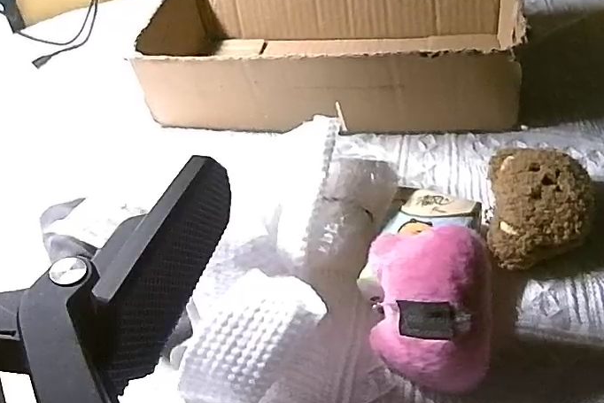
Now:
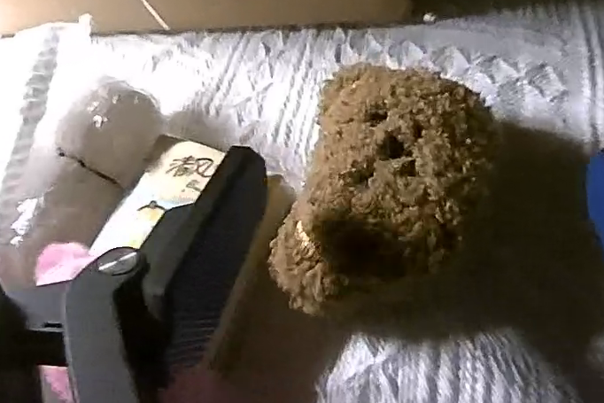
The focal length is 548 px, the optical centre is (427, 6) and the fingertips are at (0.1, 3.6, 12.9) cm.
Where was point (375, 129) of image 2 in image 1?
[537, 173]
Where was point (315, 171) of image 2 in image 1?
[507, 197]
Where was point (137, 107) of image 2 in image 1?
[387, 172]
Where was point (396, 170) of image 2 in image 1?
[553, 189]
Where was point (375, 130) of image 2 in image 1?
[537, 174]
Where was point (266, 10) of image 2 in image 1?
[427, 121]
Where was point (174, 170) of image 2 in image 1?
[420, 203]
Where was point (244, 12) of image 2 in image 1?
[410, 122]
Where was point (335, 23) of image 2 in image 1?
[468, 130]
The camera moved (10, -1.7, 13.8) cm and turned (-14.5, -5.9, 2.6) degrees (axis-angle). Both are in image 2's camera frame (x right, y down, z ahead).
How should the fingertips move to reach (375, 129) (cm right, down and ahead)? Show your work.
In image 1: (537, 173)
Lens distortion: small
Without the rotation = (537, 173) rotated by (14.5, 5.9, -2.6) degrees = (596, 25)
Parallax in x = 596 − 375 = 221 px
Pixels from centre = 596 − 427 = 169 px
Depth = (focal length × move right − pixels from centre × move ahead) / parallax = (548 × 10 − 169 × 13.8) / 221 = (5480 − 2332.2) / 221 = 3147.8 / 221 = 14.2 cm
Right of the camera = (x − centre x) × depth / focal length = (375 − 427) × 14.2 / 548 = -1.3 cm
Down from the camera = (y − centre y) × depth / focal length = (129 − 6) × 14.2 / 548 = 3.2 cm
Offset = (right, down, depth) − fingertips = (-1.3, 3.2, 14.2) − (0.1, 3.6, 12.9) = (-1.4, -0.4, 1.3) cm
If I closed now, would that point be between the fingertips? maybe
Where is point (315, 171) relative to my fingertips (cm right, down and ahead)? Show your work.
In image 1: (507, 197)
Lens distortion: small
Without the rotation = (507, 197) rotated by (14.5, 5.9, -2.6) degrees = (565, 49)
Parallax in x = 565 − 315 = 250 px
Pixels from centre = 565 − 427 = 138 px
Depth = (focal length × move right − pixels from centre × move ahead) / parallax = (548 × 10 − 138 × 13.8) / 250 = (5480 − 1904.4) / 250 = 3575.6 / 250 = 14.3 cm
Right of the camera ≈ -3.0 cm
Down from the camera ≈ 4.5 cm
Offset = (right, down, depth) − fingertips = (-3.0, 4.5, 14.3) − (0.1, 3.6, 12.9) = (-3.1, 0.9, 1.4) cm
If I closed now, would that point be between the fingertips? maybe
